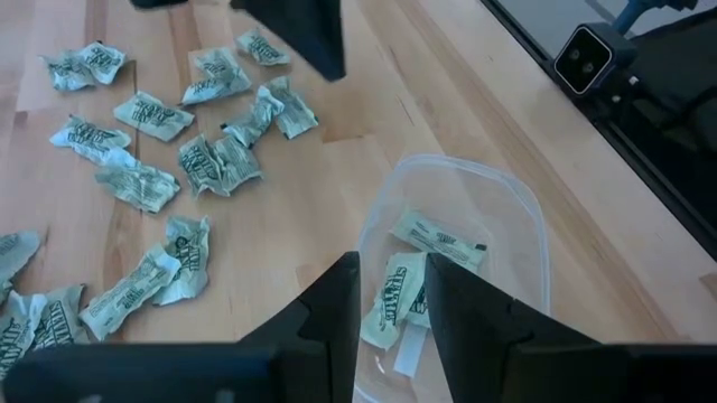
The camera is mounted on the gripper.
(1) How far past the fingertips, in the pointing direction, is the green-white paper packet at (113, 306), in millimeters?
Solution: about 71 millimeters
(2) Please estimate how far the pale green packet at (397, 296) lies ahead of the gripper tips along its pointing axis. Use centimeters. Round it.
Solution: about 7 centimeters
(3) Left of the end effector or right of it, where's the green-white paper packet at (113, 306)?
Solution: left
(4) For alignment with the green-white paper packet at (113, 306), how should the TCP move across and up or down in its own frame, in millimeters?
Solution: left: 148 millimeters, then down: 66 millimeters
